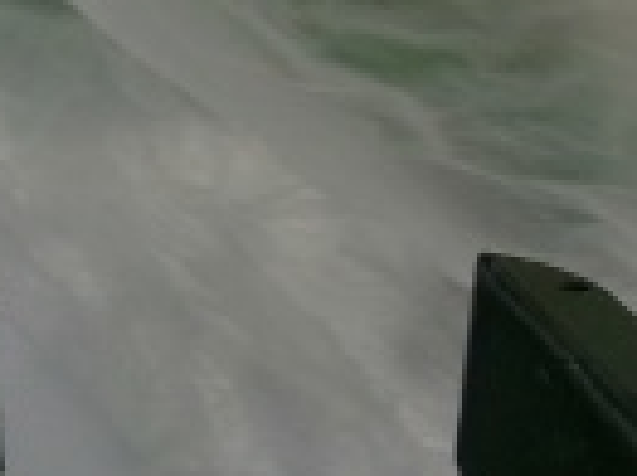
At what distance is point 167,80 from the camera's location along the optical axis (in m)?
0.18

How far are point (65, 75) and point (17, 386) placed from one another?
0.05 m

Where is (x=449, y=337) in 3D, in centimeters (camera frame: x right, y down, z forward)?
(2.0, 1.6, 17.5)

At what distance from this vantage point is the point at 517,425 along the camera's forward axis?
9.3 centimetres

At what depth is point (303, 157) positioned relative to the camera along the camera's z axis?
18.0cm

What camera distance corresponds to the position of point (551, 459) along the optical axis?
88 millimetres

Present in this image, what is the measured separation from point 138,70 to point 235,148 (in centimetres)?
2.2

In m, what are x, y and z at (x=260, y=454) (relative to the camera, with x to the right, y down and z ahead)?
(-0.009, 0.033, 0.160)

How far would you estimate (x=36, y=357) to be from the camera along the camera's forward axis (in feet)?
0.52

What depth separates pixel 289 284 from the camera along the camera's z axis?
171mm

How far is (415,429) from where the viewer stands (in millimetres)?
167

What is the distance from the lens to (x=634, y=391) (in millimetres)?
81

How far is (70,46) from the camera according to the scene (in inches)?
7.02

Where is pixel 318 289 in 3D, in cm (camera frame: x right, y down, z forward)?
(-0.1, 0.8, 17.2)
